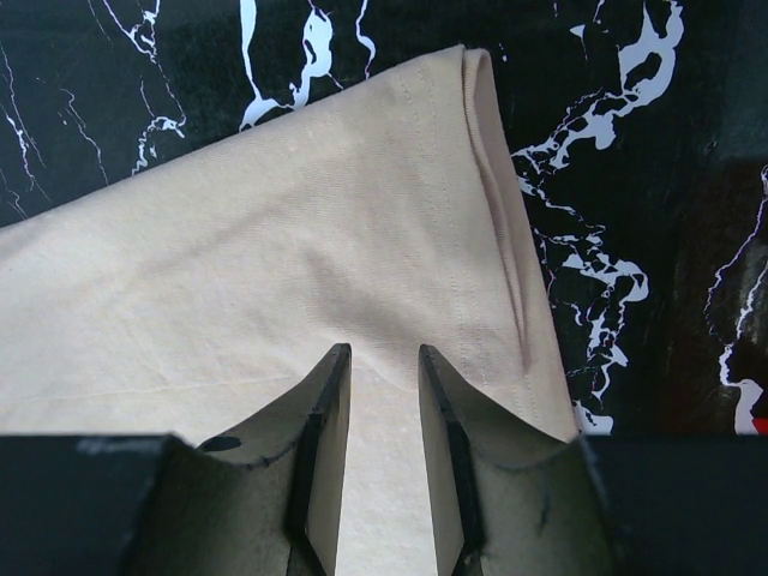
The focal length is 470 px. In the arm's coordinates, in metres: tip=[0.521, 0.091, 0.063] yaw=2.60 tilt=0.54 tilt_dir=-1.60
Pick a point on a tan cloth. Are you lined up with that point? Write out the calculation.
Tan cloth: at (169, 300)
Going straight down, the gripper lands at: (417, 296)
Gap right in the image ≈ -0.126 m
Gap up in the image ≈ -0.017 m
Image right, in the arm's axes = (cos(yaw), sin(yaw)) = (cos(2.60), sin(2.60)) = (-0.857, 0.516)
Image up, in the arm's axes = (-sin(yaw), cos(yaw)) = (-0.516, -0.857)
Move = gap right × image right + gap up × image up = -0.126 × (-0.857, 0.516) + (-0.017) × (-0.516, -0.857) = (0.117, -0.050) m
Target = tip + move = (0.521, 0.091) + (0.117, -0.050) = (0.638, 0.041) m
Length of the move = √(0.117² + (-0.050)²) = 0.127 m
Lined up (within 0.02 m)? 0.127 ≥ 0.02, so no
